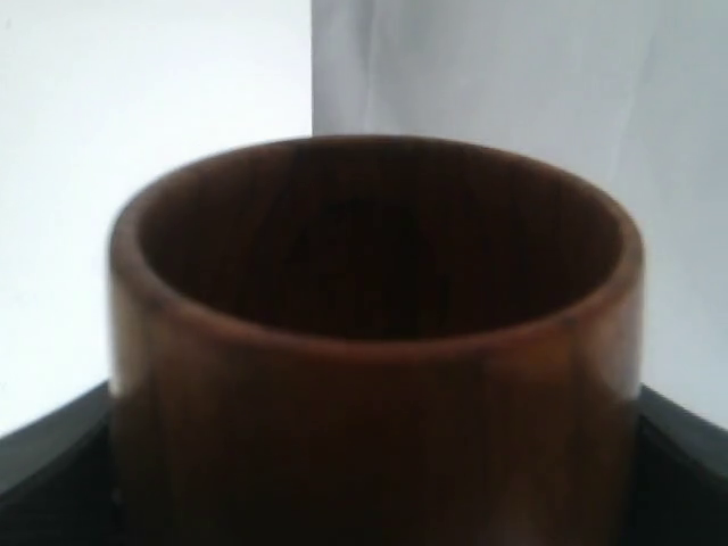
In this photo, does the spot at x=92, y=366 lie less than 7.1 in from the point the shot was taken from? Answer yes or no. No.
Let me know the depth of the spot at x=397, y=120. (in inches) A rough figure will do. It's 21 in away.
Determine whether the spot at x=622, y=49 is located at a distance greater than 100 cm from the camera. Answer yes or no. No.
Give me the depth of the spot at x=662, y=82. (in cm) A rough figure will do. Depth: 41 cm.
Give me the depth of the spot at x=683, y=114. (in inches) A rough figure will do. Roughly 16 in from the viewpoint.
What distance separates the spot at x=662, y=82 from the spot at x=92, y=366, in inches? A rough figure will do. ~17 in
